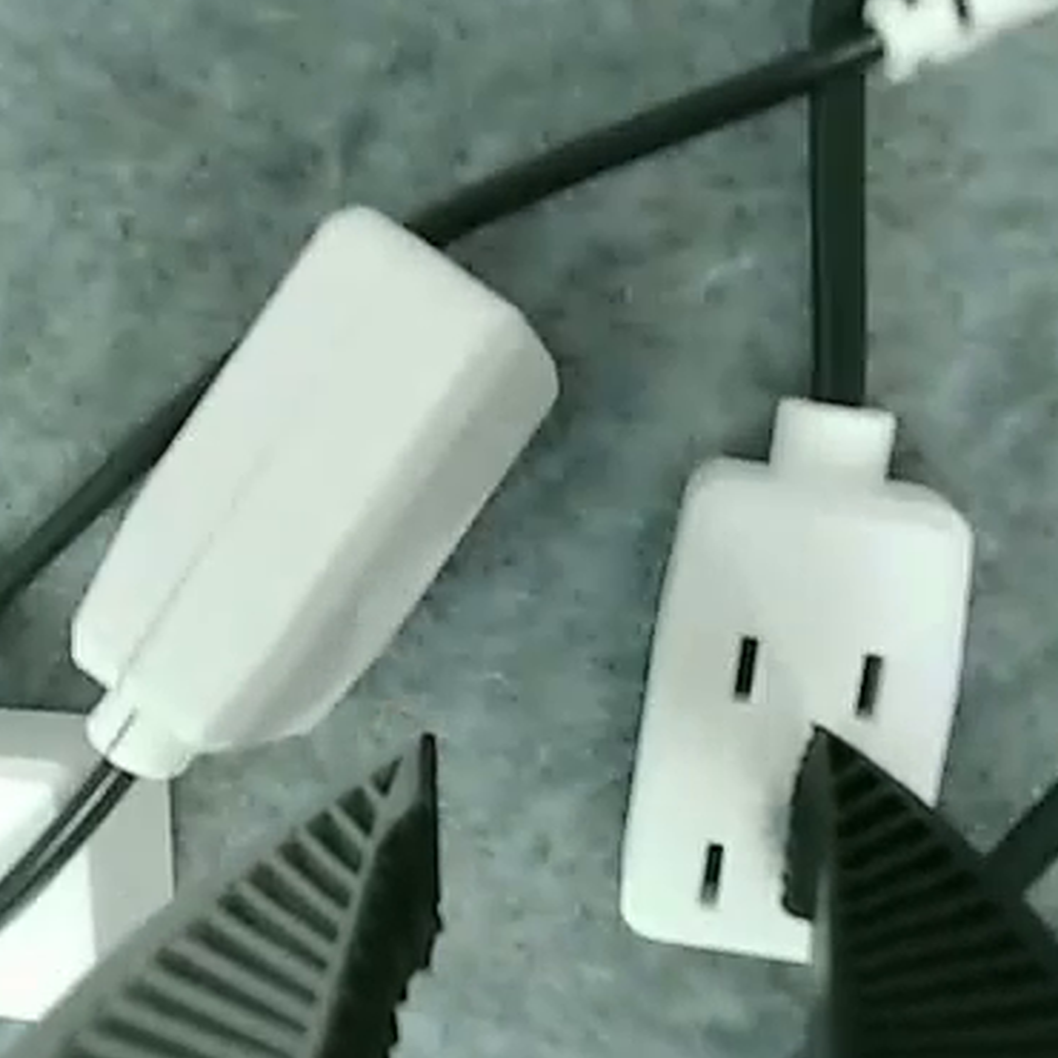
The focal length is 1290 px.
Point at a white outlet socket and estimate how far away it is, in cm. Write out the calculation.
Location: (793, 710)
Endpoints: (761, 955), (845, 406)
Span in the image = sqrt((845 - 761)^2 + (955 - 406)^2) = 555 px
True span ≈ 5.5 cm
Depth = focal length * true span / span in the image = 1290 * 5.5 / 555 = 12.8 cm
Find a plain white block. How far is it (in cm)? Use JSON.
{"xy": [315, 518], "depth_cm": 10.7}
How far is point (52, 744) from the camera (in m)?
0.138
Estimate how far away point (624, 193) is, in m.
0.118
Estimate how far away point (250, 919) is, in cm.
9.6
